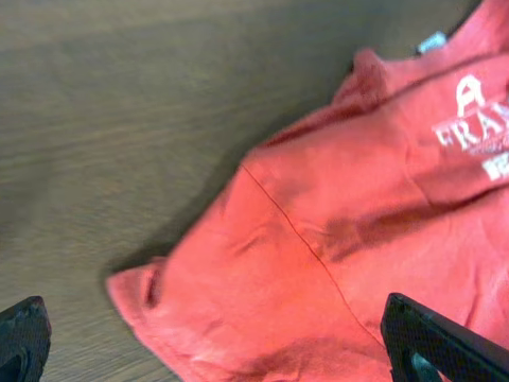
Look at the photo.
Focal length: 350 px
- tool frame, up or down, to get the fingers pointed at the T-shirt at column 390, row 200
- The gripper should go down.
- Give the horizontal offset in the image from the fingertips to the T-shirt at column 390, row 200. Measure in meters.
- I'd say 0.131 meters right.
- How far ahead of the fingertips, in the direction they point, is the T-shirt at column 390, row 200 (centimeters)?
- It's 16.0 centimeters.
